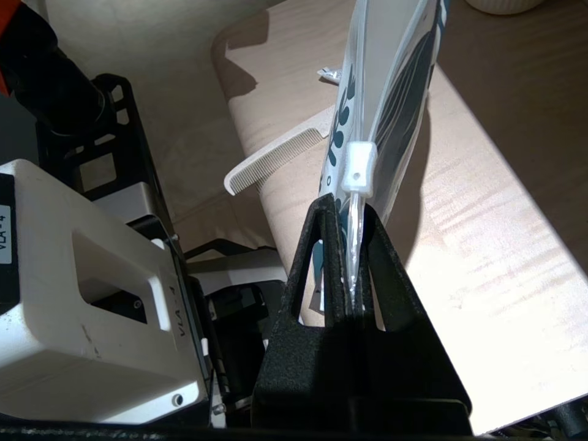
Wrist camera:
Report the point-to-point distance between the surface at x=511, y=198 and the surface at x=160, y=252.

0.366 metres

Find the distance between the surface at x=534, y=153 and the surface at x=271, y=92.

0.251 metres

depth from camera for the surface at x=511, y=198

0.310 metres

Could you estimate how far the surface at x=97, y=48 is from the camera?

1.890 metres

